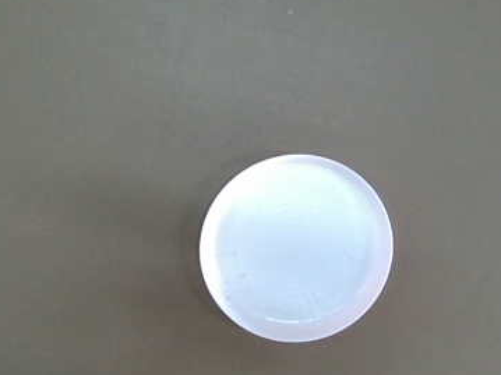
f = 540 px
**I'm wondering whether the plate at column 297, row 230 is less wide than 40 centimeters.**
Yes

